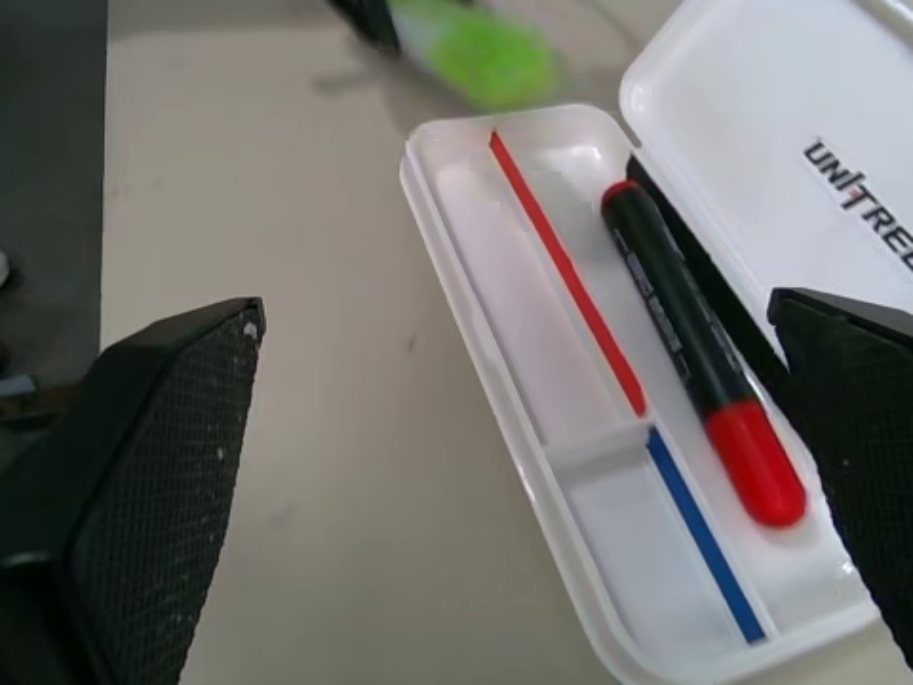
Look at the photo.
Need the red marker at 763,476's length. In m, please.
At full length, the red marker at 763,476 measures close to 0.128 metres.

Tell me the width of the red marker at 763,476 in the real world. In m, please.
The red marker at 763,476 measures 0.018 metres across.

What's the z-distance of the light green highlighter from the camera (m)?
Seen from the camera, the light green highlighter lies at a depth of 0.282 metres.

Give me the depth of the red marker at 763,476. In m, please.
The distance from the camera to the red marker at 763,476 comes out to 0.215 metres.

